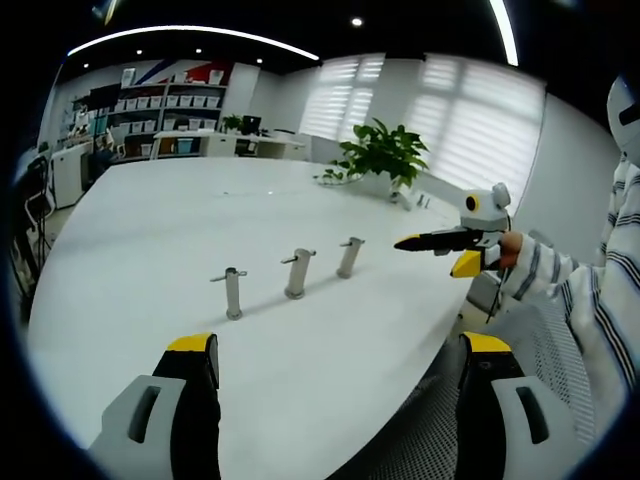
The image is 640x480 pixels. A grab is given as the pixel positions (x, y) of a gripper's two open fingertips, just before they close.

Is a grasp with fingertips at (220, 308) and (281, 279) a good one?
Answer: No

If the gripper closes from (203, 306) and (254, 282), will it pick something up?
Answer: Yes

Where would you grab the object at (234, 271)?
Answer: [[223, 285], [241, 303]]

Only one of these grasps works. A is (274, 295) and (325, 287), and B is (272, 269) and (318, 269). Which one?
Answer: B

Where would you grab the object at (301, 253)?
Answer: [[275, 268], [318, 275]]

